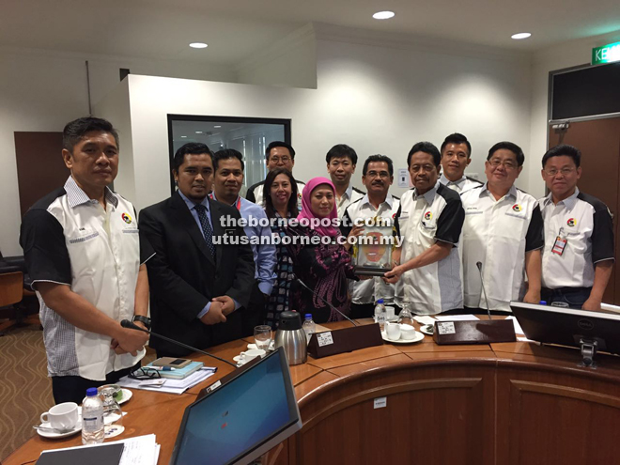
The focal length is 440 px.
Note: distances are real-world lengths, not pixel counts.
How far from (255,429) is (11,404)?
127 inches

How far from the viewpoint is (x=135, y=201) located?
13.2 ft

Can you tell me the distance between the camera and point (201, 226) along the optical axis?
221 centimetres

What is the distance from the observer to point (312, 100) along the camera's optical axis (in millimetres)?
4656

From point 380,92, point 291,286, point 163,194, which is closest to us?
point 291,286

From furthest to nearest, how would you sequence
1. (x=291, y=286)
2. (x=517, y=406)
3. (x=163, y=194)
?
(x=163, y=194) → (x=291, y=286) → (x=517, y=406)

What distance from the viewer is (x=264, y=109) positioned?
452 centimetres

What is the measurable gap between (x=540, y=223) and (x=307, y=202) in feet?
4.75

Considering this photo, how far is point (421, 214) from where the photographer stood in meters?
2.93

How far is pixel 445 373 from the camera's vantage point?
1.95 m

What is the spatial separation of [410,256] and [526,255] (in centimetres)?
71

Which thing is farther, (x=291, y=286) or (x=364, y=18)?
(x=364, y=18)

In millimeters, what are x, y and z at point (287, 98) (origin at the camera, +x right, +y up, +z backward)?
(-227, 1381, -4574)

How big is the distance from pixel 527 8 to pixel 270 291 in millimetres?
3691

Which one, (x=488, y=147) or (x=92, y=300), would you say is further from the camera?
(x=488, y=147)

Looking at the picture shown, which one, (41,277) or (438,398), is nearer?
(41,277)

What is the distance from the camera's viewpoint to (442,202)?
2.81 meters

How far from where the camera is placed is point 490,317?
242 cm

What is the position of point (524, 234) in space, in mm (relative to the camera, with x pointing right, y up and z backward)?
(1341, -12, -2779)

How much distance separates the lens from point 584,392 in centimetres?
180

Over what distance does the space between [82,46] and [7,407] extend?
4011mm

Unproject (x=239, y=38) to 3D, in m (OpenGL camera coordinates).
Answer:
(-0.80, 2.19, -5.04)

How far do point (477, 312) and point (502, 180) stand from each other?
2.90ft
